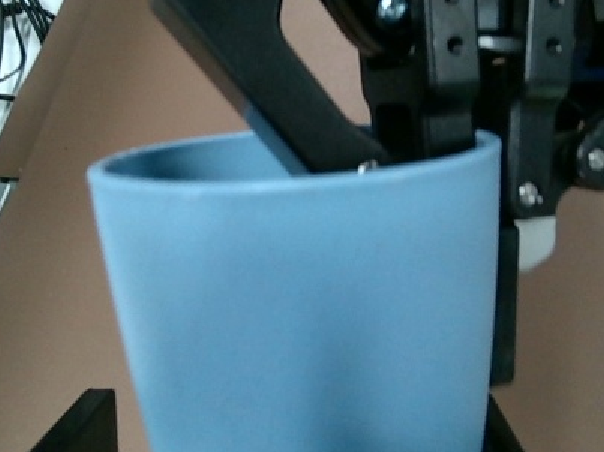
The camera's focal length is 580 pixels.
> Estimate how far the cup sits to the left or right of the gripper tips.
0.7cm right.
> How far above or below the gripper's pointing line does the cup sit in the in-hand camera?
4.7cm up.
